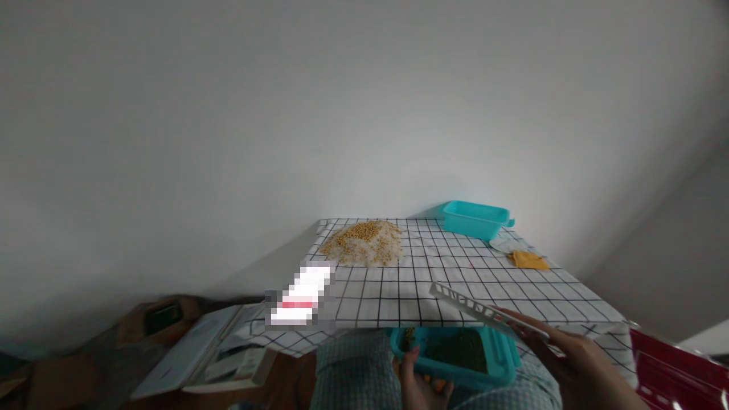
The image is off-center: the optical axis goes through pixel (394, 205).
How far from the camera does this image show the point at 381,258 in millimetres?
469

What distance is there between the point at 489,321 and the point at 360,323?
0.214 m

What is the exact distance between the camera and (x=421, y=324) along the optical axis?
0.319 m

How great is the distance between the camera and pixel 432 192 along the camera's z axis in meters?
0.675

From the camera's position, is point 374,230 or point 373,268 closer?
point 373,268

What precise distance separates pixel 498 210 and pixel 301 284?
60.7cm

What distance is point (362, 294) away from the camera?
0.373 m

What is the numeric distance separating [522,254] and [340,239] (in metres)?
0.504

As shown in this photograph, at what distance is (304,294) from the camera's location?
0.387 metres

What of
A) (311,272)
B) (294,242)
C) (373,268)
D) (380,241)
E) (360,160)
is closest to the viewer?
(311,272)

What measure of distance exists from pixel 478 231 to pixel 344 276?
0.423 meters

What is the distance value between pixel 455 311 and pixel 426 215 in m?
0.432

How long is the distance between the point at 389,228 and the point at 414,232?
0.276 ft

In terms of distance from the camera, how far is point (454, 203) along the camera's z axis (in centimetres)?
65.2

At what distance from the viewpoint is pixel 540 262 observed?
460 millimetres

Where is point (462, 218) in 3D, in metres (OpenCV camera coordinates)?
(0.215, 0.053, 0.573)

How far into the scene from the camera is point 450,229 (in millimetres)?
618

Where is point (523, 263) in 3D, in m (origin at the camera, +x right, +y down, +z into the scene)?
(0.329, 0.194, 0.460)

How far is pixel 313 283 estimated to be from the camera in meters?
0.401

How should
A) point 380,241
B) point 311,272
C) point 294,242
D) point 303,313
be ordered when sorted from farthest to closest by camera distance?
point 294,242 → point 380,241 → point 311,272 → point 303,313

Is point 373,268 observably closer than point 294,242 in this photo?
Yes

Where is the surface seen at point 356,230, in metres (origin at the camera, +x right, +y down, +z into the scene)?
(-0.124, 0.103, 0.579)

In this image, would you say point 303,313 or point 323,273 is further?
point 323,273
